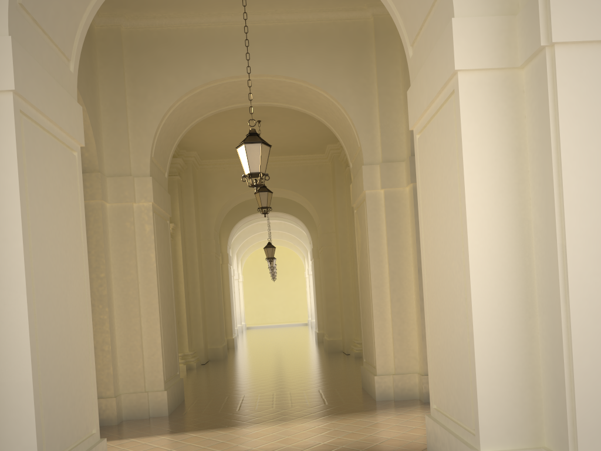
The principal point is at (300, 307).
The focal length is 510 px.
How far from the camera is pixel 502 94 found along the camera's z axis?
4257mm

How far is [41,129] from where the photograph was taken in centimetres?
465

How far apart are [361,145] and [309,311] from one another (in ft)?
98.1

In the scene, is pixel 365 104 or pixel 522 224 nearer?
pixel 522 224

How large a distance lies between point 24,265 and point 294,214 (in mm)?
18037

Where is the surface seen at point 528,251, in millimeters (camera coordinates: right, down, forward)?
(1898, -470, 4277)

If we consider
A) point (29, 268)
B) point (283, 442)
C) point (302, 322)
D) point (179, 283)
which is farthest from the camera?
point (302, 322)

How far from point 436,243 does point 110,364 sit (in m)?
5.58

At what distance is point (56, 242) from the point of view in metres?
4.74

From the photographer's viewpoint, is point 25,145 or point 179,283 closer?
point 25,145

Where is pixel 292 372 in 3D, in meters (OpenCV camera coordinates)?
(-0.20, 1.64, 12.93)

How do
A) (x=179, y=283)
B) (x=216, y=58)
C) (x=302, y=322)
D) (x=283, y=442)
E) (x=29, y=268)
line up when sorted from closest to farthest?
1. (x=29, y=268)
2. (x=283, y=442)
3. (x=216, y=58)
4. (x=179, y=283)
5. (x=302, y=322)

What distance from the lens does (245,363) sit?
15.7m

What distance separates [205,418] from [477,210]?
220 inches

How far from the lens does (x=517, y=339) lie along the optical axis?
14.0 ft

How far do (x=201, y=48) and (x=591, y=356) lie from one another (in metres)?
7.69

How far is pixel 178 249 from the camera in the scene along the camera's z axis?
601 inches

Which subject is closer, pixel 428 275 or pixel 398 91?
pixel 428 275

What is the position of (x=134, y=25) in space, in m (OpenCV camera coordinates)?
(-2.75, -4.67, 8.51)

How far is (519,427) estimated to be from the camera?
4.29 meters

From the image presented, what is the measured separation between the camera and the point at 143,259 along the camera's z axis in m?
8.59

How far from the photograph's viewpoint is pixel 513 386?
428cm

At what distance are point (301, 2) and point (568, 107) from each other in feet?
19.5
